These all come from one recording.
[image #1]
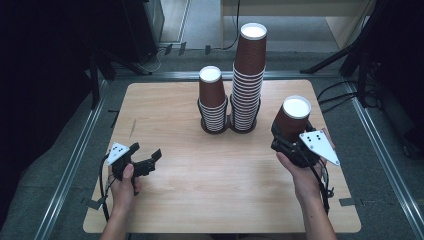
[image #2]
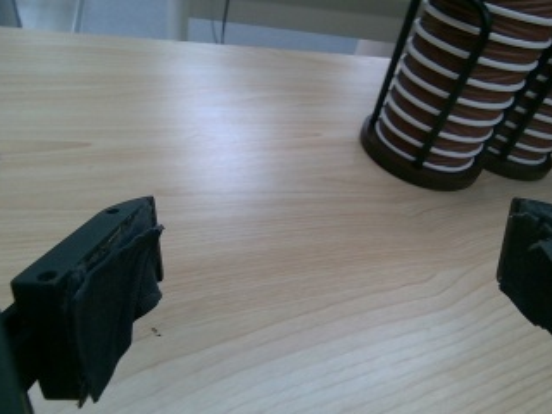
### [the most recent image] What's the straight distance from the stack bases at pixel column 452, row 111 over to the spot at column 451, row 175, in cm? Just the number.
5.6

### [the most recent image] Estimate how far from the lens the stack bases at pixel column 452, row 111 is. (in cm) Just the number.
25.5

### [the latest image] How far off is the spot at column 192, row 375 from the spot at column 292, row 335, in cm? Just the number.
4.8

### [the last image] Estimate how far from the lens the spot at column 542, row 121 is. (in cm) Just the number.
30.2

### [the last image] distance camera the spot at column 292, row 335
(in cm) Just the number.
17.7

